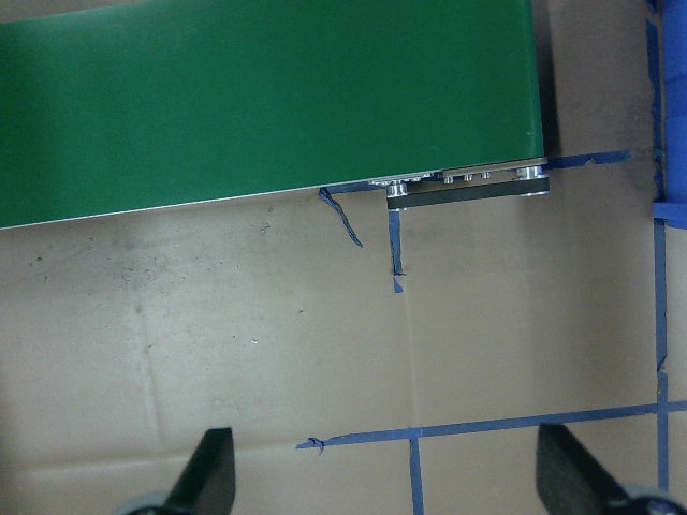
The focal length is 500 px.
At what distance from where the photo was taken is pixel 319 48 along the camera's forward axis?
14.41 inches

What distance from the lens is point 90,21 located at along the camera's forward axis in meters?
0.37

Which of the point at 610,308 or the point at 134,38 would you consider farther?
the point at 610,308

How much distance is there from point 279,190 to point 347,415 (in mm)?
229

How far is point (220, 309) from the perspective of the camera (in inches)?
18.19

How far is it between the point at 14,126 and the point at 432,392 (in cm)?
41.6

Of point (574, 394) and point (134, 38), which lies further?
point (574, 394)

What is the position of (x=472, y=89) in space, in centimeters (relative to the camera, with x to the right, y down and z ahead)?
(9.4, -12.5, 36.8)

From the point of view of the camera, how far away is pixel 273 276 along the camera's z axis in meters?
0.46

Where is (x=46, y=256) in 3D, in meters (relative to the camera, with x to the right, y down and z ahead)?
(-0.275, -0.002, 0.457)

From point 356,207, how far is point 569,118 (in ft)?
0.66

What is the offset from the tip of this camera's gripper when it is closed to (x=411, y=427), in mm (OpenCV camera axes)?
(51, 103, 313)

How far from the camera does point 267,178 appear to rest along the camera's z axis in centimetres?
37.8

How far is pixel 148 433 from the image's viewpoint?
1.567ft

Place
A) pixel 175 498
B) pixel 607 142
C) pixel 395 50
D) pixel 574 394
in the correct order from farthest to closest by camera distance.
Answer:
1. pixel 574 394
2. pixel 607 142
3. pixel 395 50
4. pixel 175 498

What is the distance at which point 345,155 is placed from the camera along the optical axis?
0.38m

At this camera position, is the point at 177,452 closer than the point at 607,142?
No

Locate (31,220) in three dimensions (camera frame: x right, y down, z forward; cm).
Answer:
(-24.4, -3.0, 38.7)

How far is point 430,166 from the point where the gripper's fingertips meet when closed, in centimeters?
25.3

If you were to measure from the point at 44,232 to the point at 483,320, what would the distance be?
411 millimetres

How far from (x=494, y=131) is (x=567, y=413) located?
0.916 feet

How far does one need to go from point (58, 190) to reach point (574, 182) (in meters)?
0.43

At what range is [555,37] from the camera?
42.3 centimetres

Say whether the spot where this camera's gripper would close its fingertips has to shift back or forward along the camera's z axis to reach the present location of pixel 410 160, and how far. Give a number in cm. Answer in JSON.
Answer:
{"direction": "forward", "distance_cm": 21.4}

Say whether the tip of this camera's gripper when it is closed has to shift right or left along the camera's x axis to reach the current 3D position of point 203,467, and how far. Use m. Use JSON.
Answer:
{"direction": "left", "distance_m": 0.047}

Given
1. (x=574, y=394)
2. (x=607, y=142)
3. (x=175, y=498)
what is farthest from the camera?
(x=574, y=394)

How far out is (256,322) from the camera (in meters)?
0.46
